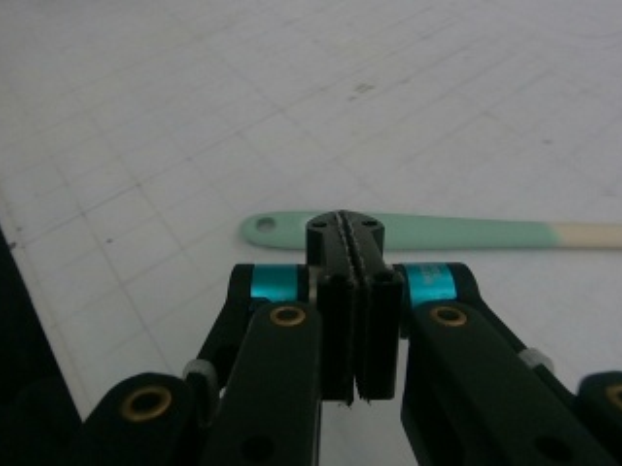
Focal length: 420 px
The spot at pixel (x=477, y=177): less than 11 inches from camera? Yes
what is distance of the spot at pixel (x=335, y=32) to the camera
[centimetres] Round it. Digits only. 23
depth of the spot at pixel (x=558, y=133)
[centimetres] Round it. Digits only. 19
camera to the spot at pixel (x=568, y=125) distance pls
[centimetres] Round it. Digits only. 19
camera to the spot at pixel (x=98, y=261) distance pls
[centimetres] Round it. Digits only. 15
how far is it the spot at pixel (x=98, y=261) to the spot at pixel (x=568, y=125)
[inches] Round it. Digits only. 8
